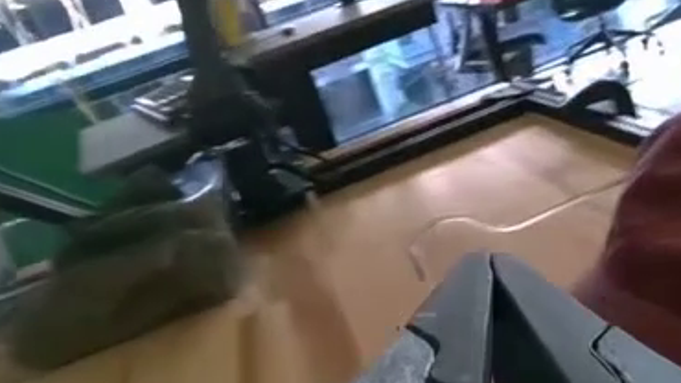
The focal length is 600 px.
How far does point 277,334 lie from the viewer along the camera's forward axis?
49.4cm

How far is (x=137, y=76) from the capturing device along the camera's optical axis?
3.602 meters

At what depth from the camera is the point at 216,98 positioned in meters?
0.722

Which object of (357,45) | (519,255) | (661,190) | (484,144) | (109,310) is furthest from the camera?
(357,45)

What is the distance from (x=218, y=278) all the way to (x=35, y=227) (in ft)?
0.868

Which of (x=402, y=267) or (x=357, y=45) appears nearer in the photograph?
(x=402, y=267)

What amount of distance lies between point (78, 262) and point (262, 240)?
18.9cm

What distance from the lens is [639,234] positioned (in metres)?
0.259

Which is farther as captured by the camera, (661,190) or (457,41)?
(457,41)

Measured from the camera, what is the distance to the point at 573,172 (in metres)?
0.559

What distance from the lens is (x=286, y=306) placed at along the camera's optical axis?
53.1 centimetres

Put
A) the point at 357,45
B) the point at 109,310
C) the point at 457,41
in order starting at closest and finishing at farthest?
the point at 109,310, the point at 357,45, the point at 457,41

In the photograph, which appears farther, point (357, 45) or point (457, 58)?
point (457, 58)

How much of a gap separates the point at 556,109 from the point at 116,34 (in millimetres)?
3308

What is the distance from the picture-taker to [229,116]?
2.396 feet

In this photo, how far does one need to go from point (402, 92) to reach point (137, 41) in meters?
1.524

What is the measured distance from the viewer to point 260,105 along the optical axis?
74.5 cm

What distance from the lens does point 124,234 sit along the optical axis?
1.859 feet

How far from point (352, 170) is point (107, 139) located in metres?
0.727

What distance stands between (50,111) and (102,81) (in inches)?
12.03

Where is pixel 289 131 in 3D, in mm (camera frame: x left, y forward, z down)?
(95, 1210, -119)

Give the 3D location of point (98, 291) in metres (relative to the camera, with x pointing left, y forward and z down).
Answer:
(0.210, 0.572, 0.088)

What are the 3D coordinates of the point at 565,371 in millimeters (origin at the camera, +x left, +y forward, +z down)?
(-24, 61, 19)
